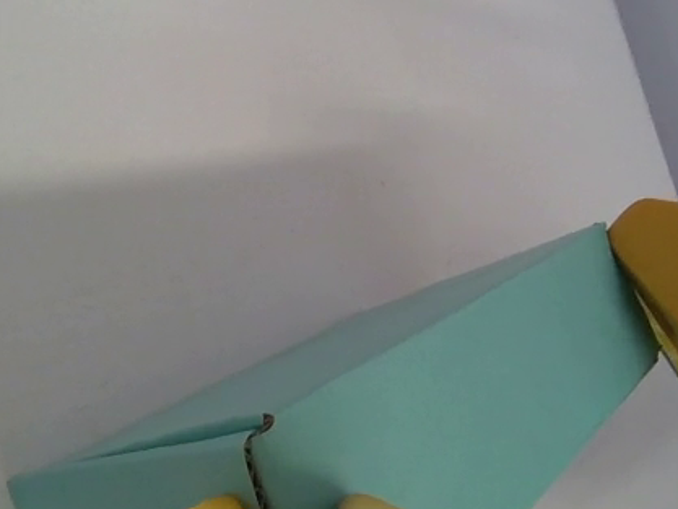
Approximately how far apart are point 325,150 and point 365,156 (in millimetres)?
23

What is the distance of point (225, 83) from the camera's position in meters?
0.233

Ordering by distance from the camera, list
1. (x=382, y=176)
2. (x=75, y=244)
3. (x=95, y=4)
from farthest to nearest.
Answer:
(x=382, y=176), (x=95, y=4), (x=75, y=244)

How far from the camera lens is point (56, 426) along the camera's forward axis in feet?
0.515

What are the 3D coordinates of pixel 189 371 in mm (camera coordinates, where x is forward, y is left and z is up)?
(190, 46, -36)

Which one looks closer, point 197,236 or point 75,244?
point 75,244

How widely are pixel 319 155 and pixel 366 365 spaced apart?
16.6cm

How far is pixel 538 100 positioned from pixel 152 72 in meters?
0.284

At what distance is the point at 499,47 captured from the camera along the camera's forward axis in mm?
402

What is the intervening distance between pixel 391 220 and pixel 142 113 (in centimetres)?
11.9

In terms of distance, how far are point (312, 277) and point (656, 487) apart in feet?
0.951

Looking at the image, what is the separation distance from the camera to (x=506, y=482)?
0.390 feet

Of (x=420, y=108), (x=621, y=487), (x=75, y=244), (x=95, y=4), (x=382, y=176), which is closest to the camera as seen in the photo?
(x=75, y=244)

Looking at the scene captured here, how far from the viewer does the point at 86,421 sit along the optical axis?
163 millimetres

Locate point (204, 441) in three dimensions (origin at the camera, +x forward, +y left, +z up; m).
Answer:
(0.094, 0.021, -0.028)

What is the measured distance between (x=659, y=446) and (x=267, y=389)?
0.378m

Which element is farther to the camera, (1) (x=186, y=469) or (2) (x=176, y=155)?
(2) (x=176, y=155)

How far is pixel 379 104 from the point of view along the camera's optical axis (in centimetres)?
29.7

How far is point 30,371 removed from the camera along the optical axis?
156mm

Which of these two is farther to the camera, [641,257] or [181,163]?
[181,163]

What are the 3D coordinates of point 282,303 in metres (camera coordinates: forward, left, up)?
(0.223, 0.020, -0.017)

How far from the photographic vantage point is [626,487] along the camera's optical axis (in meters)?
0.369

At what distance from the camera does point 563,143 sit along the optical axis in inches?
16.97
